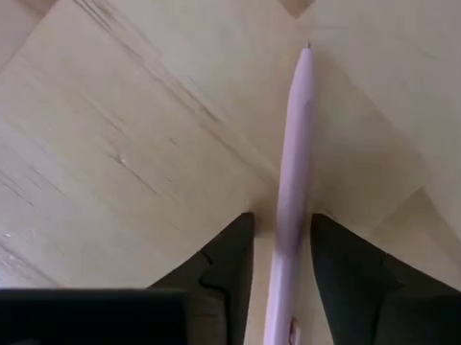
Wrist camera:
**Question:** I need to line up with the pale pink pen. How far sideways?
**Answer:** 0.3 cm to the right.

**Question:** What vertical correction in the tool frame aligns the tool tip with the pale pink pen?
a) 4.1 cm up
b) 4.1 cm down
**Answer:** a

